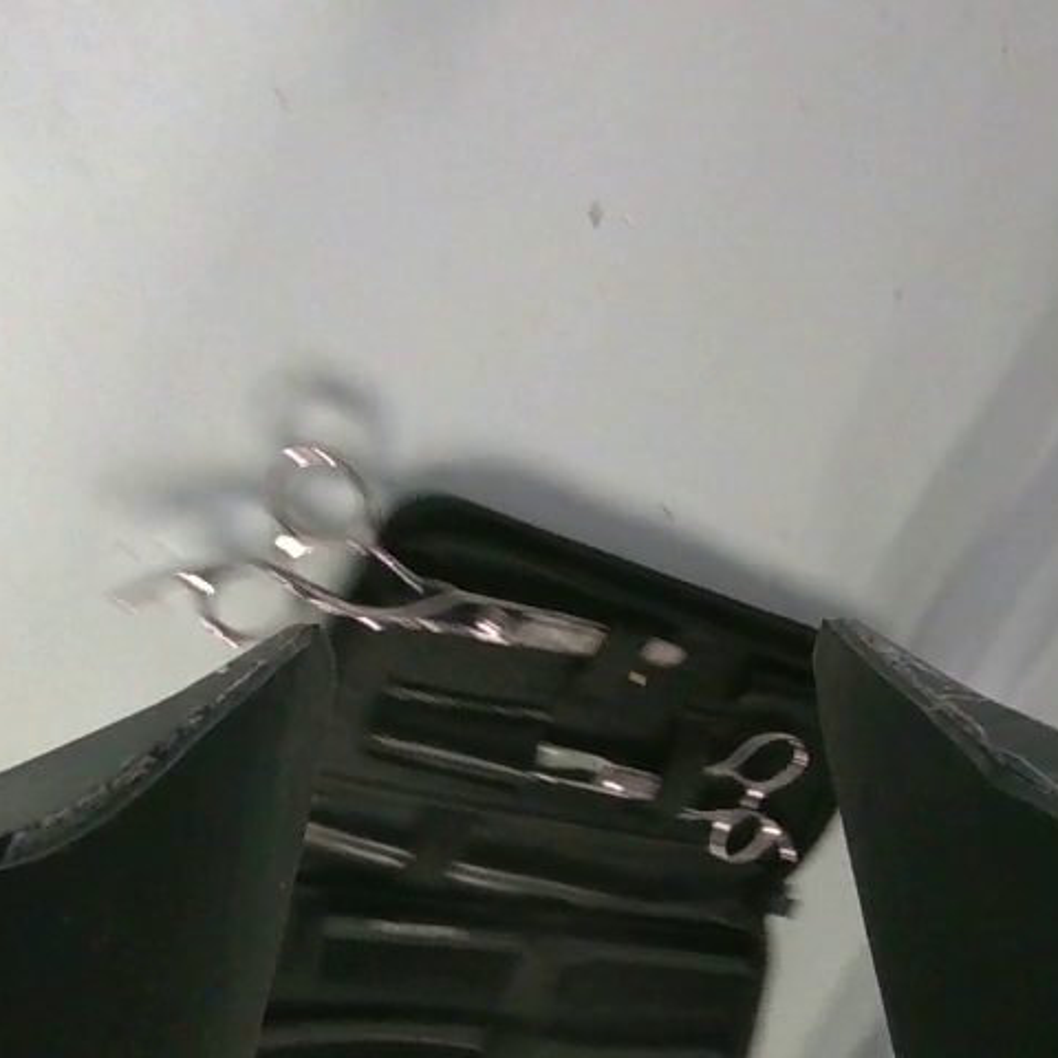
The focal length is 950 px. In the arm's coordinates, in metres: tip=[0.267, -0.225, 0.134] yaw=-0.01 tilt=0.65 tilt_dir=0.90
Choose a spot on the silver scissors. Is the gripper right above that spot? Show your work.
Silver scissors: at (578, 770)
Where the gripper would land: (377, 448)
Gap right in the picture ≈ 0.053 m
Gap up in the picture ≈ -0.111 m
Picture right, in the arm's axes = (cos(yaw), sin(yaw)) = (cos(-0.01), sin(-0.01)) = (1.000, -0.010)
Picture up, in the arm's axes = (-sin(yaw), cos(yaw)) = (0.010, 1.000)
Move = gap right · picture right + gap up · picture up = 0.053 · (1.000, -0.010) + (-0.111) · (0.010, 1.000) = (0.052, -0.112) m
New position = tip + move = (0.267, -0.225) + (0.052, -0.112) = (0.319, -0.337) m
Length of the move = √(0.052² + (-0.112)²) = 0.123 m
Lined up (within 0.02 m)? 0.123 ≥ 0.02, so no
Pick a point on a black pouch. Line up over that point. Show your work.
Black pouch: at (525, 920)
Where the gripper would land: (377, 448)
Gap right in the picture ≈ 0.033 m
Gap up in the picture ≈ -0.164 m
Picture right, in the arm's axes = (cos(yaw), sin(yaw)) = (cos(-0.01), sin(-0.01)) = (1.000, -0.010)
Picture up, in the arm's axes = (-sin(yaw), cos(yaw)) = (0.010, 1.000)
Move = gap right · picture right + gap up · picture up = 0.033 · (1.000, -0.010) + (-0.164) · (0.010, 1.000) = (0.031, -0.164) m
New position = tip + move = (0.267, -0.225) + (0.031, -0.164) = (0.298, -0.389) m
Length of the move = √(0.031² + (-0.164)²) = 0.167 m
Lined up to begin with (within 0.02 m)? 0.167 ≥ 0.02, so no
